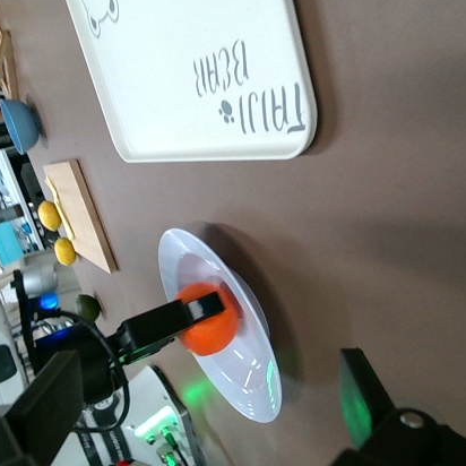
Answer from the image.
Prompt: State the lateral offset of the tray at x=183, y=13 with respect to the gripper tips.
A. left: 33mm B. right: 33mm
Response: A

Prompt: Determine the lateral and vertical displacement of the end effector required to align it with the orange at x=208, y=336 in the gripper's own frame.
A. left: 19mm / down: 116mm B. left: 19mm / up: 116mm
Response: A

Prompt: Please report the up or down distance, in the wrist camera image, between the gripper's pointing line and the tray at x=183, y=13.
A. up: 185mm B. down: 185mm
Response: A

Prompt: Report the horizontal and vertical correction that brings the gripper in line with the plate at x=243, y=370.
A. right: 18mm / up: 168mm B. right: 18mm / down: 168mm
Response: B

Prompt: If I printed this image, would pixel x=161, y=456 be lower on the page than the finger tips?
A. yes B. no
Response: A

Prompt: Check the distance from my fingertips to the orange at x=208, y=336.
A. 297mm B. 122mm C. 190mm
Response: A

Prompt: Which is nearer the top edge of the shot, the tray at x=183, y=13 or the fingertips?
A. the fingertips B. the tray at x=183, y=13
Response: B

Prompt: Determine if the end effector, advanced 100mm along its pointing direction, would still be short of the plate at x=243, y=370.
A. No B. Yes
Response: B

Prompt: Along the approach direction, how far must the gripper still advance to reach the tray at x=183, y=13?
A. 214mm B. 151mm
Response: A

